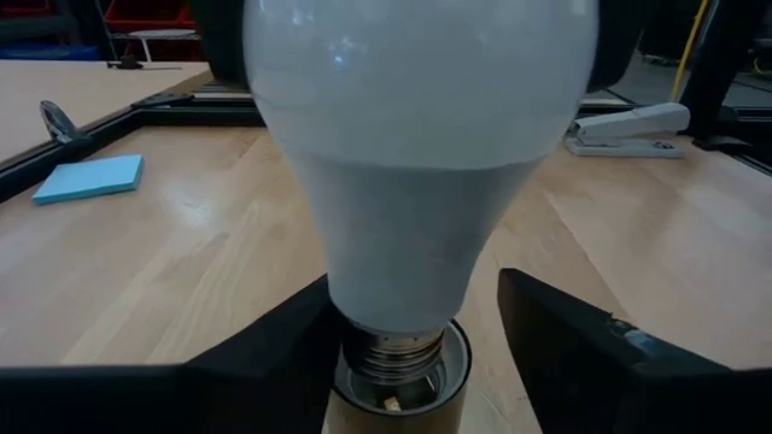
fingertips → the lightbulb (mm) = 70
